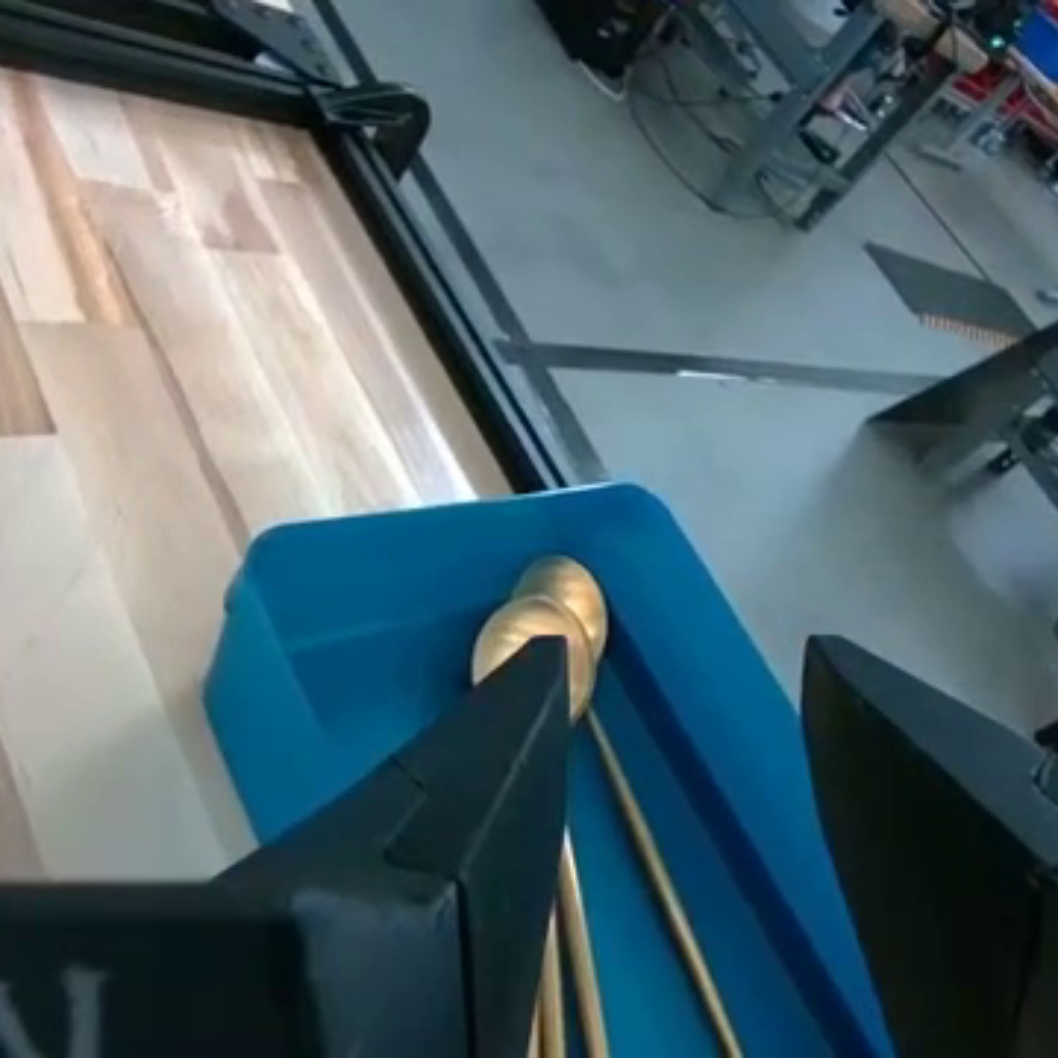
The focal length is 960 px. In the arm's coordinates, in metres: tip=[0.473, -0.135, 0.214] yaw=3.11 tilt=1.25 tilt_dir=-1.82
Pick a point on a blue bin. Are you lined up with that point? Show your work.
Blue bin: pixel (365, 598)
Where the gripper would land, going straight down: below the image
Gap right in the image ≈ 0.001 m
Gap up in the image ≈ 0.157 m
Image right, in the arm's axes = (cos(yaw), sin(yaw)) = (cos(3.11), sin(3.11)) = (-1.000, 0.032)
Image up, in the arm's axes = (-sin(yaw), cos(yaw)) = (-0.032, -1.000)
Move = gap right × image right + gap up × image up = 0.001 × (-1.000, 0.032) + 0.157 × (-0.032, -1.000) = (-0.006, -0.157) m
New position = tip + move = (0.473, -0.135) + (-0.006, -0.157) = (0.467, -0.292) m
Distance to move = √((-0.006)² + (-0.157)²) = 0.157 m
Lined up (within 0.02 m)? 0.157 ≥ 0.02, so no
